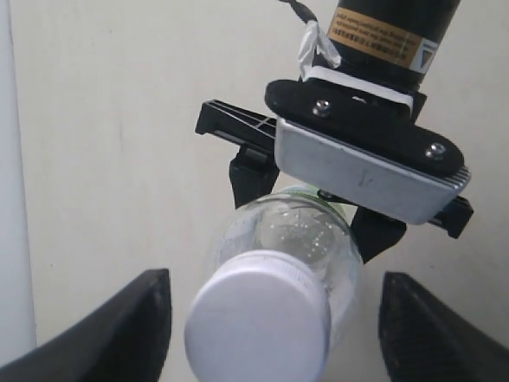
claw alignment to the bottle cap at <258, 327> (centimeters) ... 0.6 left, then 0.1 down
